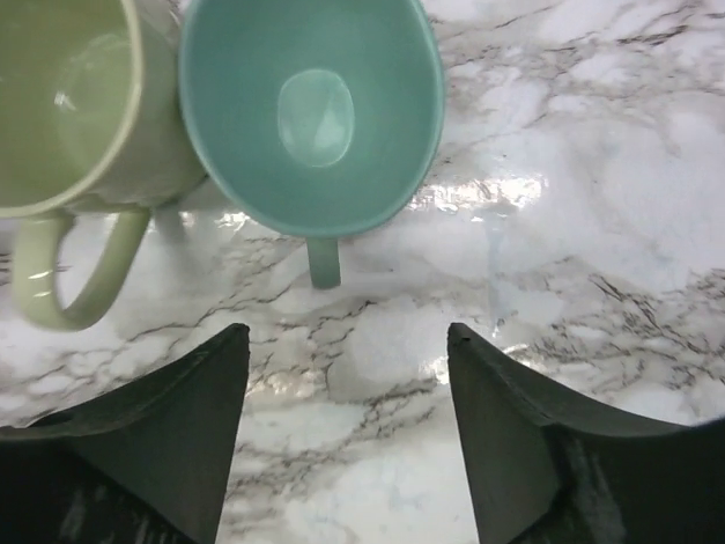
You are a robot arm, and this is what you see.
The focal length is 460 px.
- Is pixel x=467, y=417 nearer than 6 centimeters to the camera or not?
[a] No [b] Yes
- a
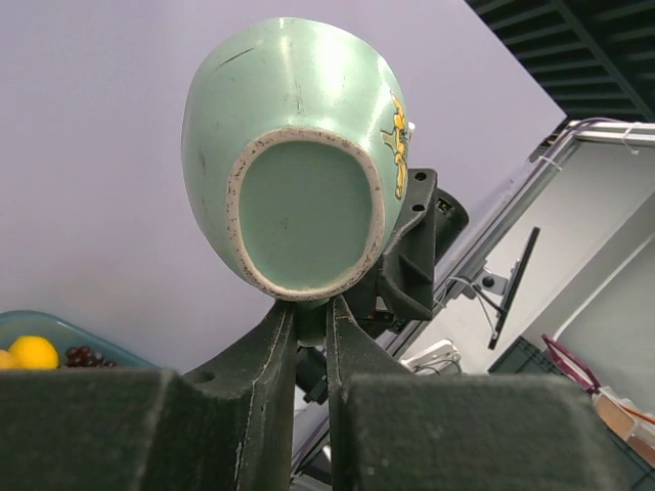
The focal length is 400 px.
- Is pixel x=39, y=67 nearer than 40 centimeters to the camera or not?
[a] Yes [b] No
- b
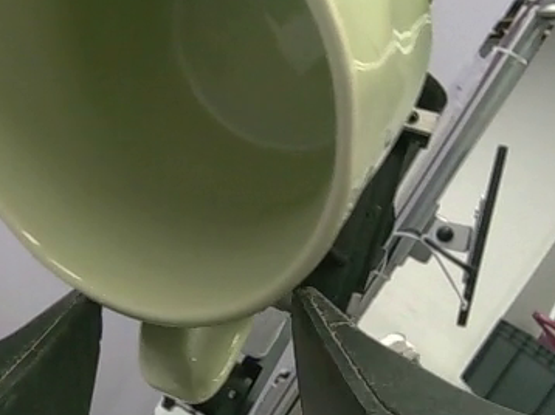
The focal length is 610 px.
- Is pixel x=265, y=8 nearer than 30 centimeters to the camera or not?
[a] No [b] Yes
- b
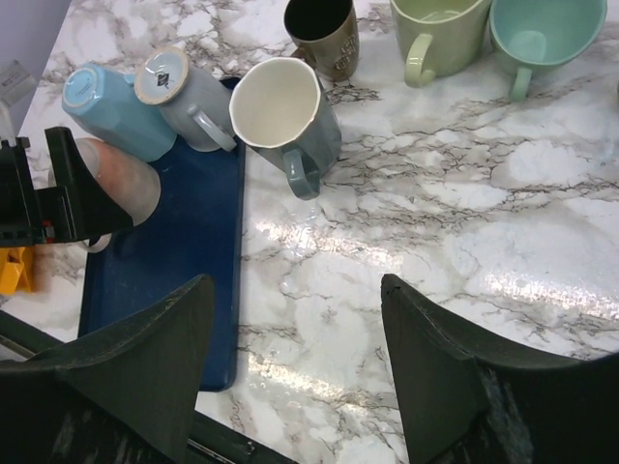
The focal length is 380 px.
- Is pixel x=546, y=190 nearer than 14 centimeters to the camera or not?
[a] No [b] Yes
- a
